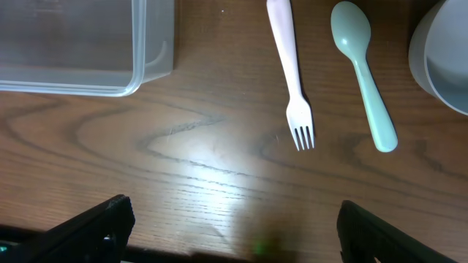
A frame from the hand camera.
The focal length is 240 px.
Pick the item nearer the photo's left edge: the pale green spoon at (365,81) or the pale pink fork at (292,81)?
The pale pink fork
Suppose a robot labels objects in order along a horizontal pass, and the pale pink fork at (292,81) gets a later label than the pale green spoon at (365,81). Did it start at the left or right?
Right
